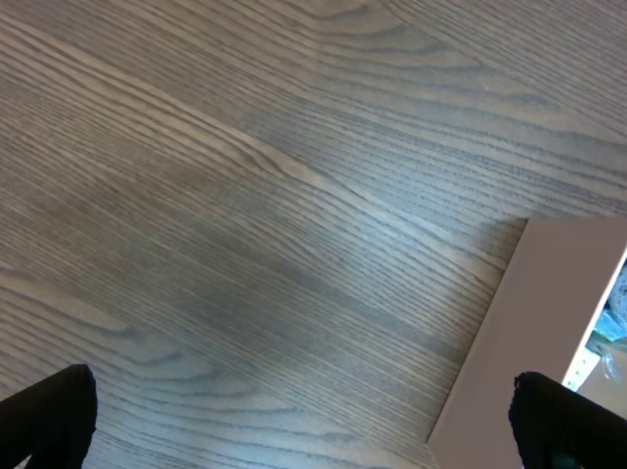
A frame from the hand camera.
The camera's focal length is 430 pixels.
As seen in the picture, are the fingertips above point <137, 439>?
Yes.

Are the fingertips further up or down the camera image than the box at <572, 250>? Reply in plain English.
In the camera image, the fingertips appear further down.

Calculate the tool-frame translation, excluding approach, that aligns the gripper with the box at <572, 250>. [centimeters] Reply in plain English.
It's 15.6 cm right and 4.4 cm down.

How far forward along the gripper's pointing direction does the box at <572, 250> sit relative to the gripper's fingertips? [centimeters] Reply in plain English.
I'd say 14.9 cm.

